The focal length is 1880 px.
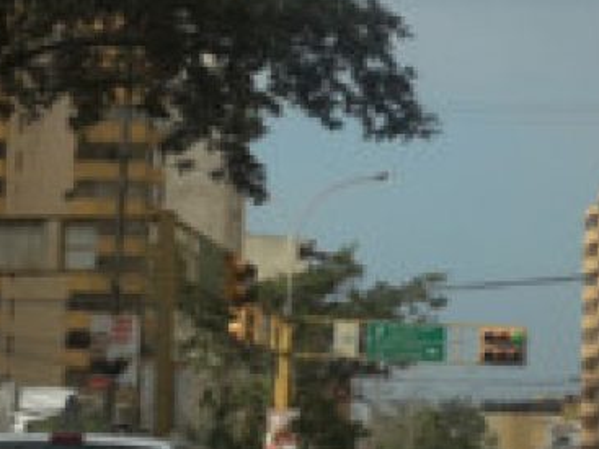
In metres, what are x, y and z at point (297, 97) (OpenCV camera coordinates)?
(-0.02, -1.36, 20.16)

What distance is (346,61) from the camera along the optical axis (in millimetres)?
19847

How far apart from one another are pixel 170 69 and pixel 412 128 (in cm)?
269

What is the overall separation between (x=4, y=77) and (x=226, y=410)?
110 ft

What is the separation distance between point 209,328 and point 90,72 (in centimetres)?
3627

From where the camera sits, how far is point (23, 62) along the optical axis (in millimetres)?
20827

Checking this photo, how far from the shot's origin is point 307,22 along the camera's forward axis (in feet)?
63.9

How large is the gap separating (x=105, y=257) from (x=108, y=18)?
22.4 metres

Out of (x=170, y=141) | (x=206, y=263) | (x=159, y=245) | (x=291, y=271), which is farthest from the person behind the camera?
(x=291, y=271)

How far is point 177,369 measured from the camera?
141 ft

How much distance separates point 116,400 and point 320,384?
113 feet

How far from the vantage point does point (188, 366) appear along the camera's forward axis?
55877mm

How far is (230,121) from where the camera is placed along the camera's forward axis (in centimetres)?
2108

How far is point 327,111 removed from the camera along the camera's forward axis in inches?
793

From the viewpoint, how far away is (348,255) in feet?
211

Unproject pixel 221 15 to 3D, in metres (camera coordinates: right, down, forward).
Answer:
(-0.80, -2.14, 19.40)

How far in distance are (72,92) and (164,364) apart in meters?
10.0

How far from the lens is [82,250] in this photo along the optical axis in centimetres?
2846

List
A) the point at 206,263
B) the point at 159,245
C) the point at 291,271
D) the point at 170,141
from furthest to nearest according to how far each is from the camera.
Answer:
the point at 291,271, the point at 206,263, the point at 159,245, the point at 170,141

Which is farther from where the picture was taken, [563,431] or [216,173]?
[563,431]

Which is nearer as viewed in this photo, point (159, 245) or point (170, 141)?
point (170, 141)

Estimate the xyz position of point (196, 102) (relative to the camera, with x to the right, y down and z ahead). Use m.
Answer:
(-1.14, -1.36, 21.01)

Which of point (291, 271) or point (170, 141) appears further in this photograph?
point (291, 271)
